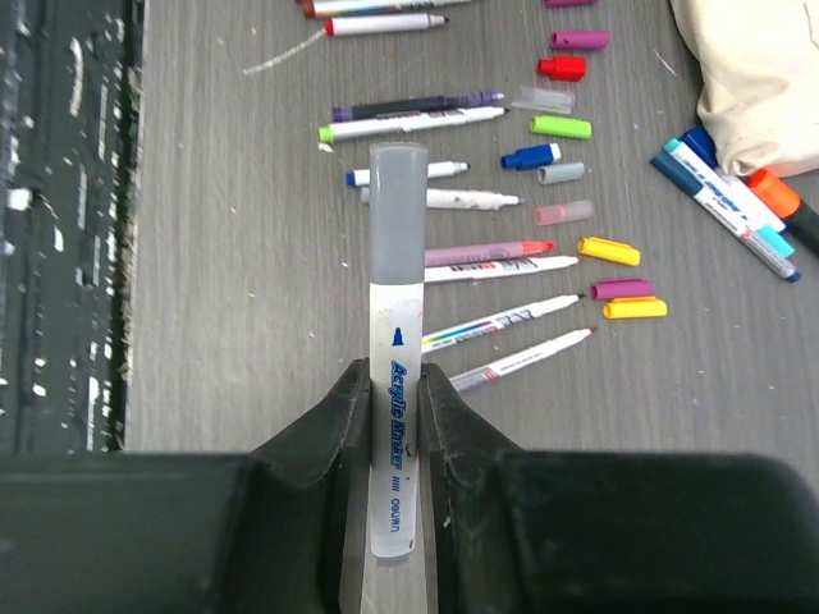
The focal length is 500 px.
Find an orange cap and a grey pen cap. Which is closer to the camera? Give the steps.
Orange cap: pixel (783, 201), depth ≈ 36.1 cm
Grey pen cap: pixel (399, 165), depth ≈ 10.4 cm
Compare the depths: 10.4 < 36.1
Answer: grey pen cap
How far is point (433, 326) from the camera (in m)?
0.33
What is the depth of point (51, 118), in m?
0.30
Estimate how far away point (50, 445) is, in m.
0.28
